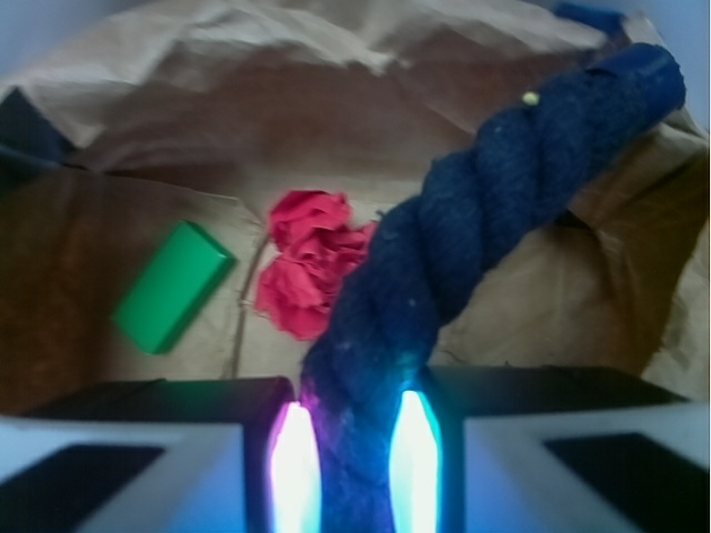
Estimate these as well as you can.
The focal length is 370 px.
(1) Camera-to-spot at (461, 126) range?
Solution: 5.6 inches
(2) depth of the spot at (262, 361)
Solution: 7.2 inches
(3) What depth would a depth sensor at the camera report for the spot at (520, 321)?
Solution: 6.8 inches
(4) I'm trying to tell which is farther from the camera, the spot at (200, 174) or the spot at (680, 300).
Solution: the spot at (200, 174)
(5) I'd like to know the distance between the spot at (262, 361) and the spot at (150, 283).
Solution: 2.6 inches
